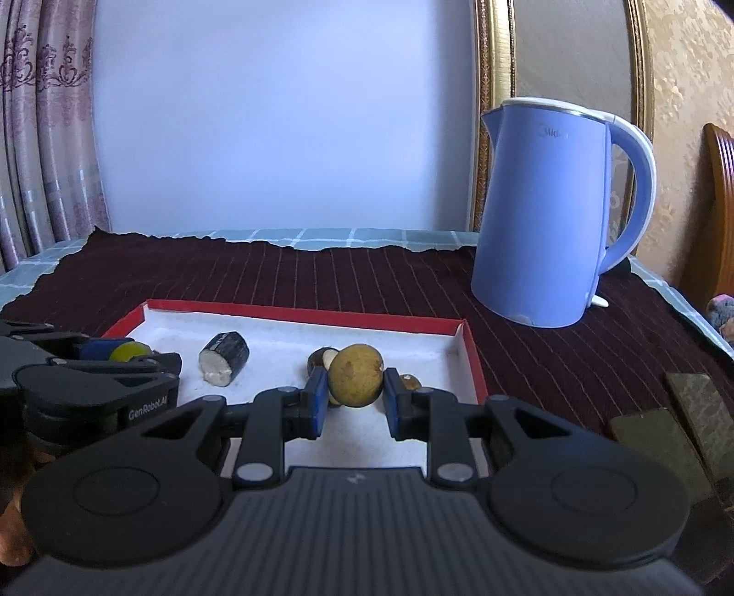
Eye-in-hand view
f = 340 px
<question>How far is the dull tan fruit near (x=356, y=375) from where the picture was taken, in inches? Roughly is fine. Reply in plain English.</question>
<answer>Measured from the camera, the dull tan fruit near (x=356, y=375) is 5 inches away.</answer>
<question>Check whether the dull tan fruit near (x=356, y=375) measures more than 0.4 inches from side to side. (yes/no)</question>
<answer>Yes.</answer>
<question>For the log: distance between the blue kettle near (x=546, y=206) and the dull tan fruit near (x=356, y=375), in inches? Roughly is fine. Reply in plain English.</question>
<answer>The blue kettle near (x=546, y=206) and the dull tan fruit near (x=356, y=375) sit about 10 inches from each other.</answer>
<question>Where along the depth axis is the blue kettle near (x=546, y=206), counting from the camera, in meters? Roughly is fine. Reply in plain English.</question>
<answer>The blue kettle near (x=546, y=206) is at a depth of 0.28 meters.</answer>
